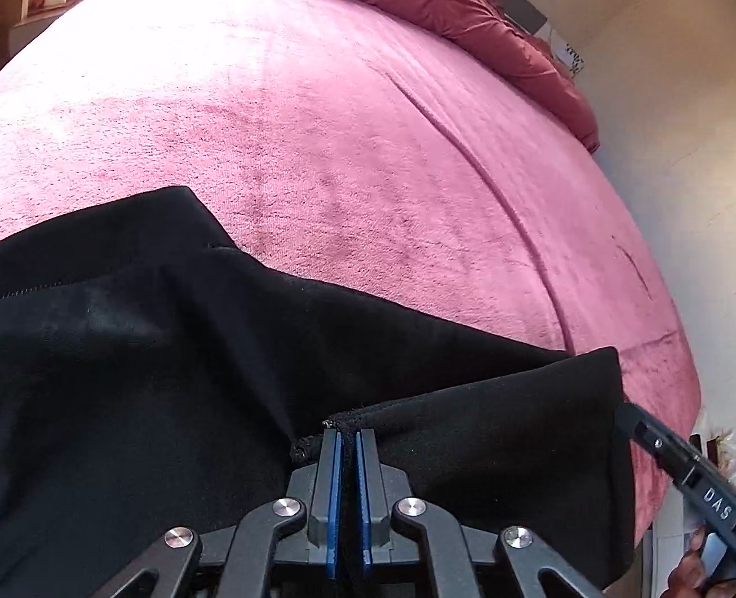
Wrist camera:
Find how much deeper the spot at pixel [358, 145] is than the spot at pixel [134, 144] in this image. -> 8.8cm
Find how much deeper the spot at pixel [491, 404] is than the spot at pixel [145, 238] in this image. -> 2.1cm
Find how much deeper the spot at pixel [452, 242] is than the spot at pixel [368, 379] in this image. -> 10.2cm
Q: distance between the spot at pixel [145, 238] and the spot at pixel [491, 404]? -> 17.9cm
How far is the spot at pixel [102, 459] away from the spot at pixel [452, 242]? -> 24.7cm
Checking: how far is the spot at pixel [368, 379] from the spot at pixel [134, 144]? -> 20.2cm
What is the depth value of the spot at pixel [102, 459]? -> 8.6cm
